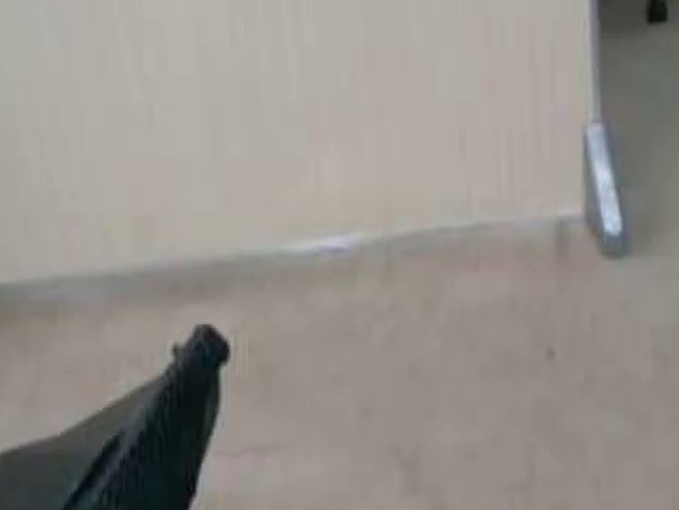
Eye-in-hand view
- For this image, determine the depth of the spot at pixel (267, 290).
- 1.25 m
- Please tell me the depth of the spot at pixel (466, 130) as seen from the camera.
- 1.27 m
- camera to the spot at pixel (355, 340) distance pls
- 1.09 m
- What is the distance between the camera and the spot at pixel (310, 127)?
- 1.29 m
